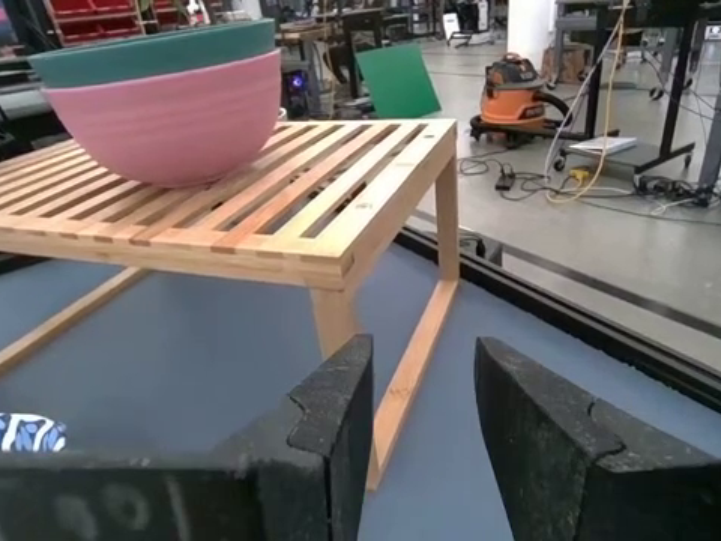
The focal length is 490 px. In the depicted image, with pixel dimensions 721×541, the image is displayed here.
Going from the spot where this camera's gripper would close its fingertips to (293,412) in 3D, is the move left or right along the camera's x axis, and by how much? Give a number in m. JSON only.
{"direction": "left", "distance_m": 0.025}

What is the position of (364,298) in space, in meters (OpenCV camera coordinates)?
(0.005, 0.029, 0.510)

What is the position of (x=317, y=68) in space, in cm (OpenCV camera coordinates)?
(-33.1, -158.6, 380.8)

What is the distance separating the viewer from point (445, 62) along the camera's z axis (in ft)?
14.958

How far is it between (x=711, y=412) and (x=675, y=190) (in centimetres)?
246.4

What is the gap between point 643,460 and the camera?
5.4 centimetres

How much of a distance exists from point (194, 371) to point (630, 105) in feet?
13.027

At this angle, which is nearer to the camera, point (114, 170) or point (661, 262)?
point (114, 170)

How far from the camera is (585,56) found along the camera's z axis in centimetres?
333.1

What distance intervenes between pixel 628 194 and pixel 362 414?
2.814m

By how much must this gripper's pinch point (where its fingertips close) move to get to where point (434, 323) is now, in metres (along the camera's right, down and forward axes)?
(0.053, 0.030, 0.328)

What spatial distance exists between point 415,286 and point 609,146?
101.14 inches

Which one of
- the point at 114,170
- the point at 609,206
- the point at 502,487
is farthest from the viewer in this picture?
the point at 609,206

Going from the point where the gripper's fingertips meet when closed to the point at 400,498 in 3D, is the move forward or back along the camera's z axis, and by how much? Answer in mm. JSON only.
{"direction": "forward", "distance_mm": 190}

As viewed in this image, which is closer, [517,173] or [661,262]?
[661,262]

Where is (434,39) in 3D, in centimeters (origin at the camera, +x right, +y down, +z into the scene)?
(79.5, -245.0, 509.7)

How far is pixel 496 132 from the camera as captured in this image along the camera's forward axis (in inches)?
126.09

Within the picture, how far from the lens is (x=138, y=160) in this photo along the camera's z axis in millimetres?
299

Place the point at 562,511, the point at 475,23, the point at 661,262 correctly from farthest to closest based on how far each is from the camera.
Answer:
the point at 475,23
the point at 661,262
the point at 562,511

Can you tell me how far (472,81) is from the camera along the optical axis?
13.616 ft

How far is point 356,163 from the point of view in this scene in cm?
34.2

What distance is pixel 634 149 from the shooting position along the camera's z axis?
269.8cm

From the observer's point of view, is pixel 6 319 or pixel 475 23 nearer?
pixel 6 319

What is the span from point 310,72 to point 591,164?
2.097m

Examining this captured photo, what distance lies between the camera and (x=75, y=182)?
0.370m

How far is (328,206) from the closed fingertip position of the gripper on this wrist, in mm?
180

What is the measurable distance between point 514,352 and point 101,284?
61.0 cm
